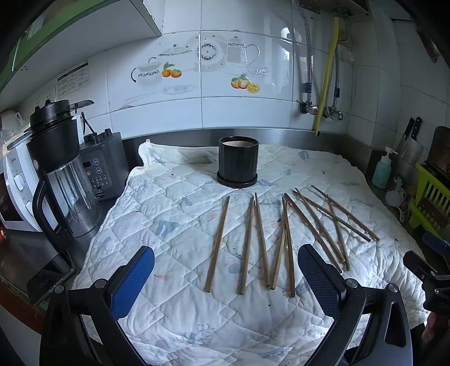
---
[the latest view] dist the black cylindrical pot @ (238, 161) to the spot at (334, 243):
28.5 cm
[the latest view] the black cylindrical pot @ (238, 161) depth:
41.5 cm
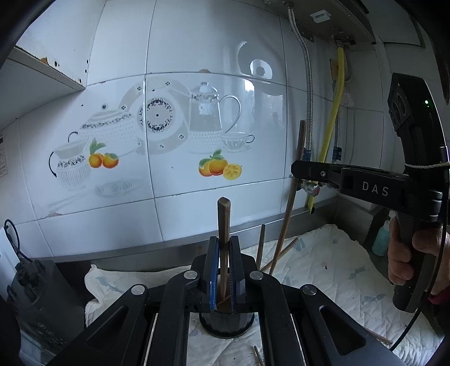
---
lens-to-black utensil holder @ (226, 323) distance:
23.5 cm
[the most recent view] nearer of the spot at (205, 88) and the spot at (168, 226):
the spot at (205, 88)
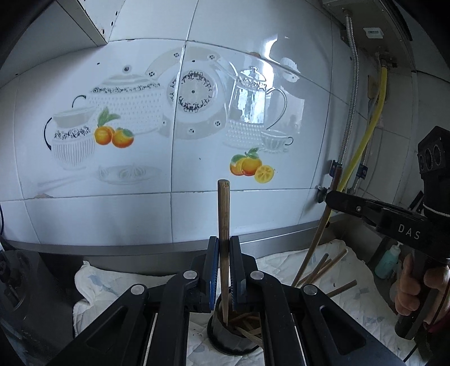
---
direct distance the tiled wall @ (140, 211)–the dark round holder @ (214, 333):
24.6 cm
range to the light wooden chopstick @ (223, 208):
10.9 cm
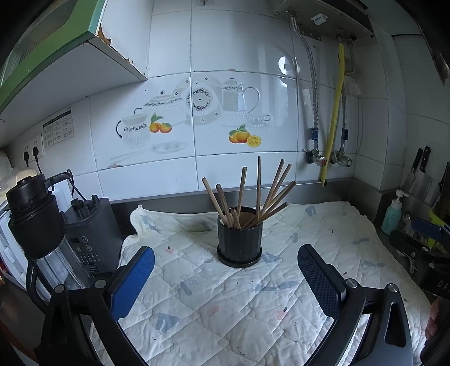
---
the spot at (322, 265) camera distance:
8.0 cm
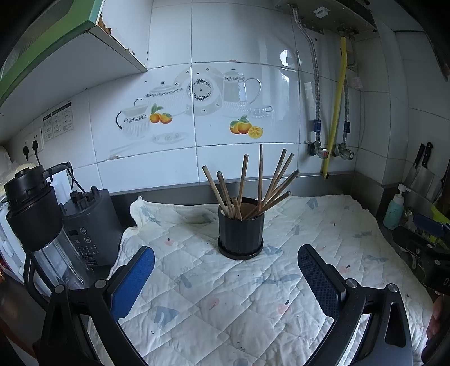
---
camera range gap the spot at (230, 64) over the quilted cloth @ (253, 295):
9.7 cm
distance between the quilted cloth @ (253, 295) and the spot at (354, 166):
67.7 cm
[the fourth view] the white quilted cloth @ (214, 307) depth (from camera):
28.3 cm
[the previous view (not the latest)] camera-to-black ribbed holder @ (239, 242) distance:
36.0 cm
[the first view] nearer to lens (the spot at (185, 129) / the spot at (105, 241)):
the spot at (105, 241)
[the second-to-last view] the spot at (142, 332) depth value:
21.4 cm
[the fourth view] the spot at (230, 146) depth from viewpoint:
49.3 cm
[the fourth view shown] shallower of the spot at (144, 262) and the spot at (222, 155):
the spot at (144, 262)
